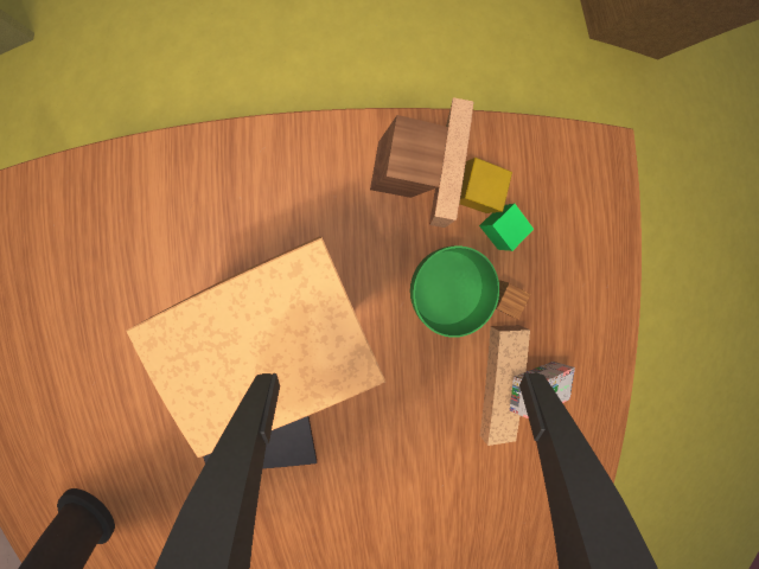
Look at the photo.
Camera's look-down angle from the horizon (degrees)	78°
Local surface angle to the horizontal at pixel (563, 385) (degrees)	25°
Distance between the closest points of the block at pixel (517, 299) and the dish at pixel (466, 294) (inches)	0.2 inches
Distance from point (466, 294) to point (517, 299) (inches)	2.2 inches
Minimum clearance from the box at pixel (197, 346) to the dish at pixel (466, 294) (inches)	2.2 inches
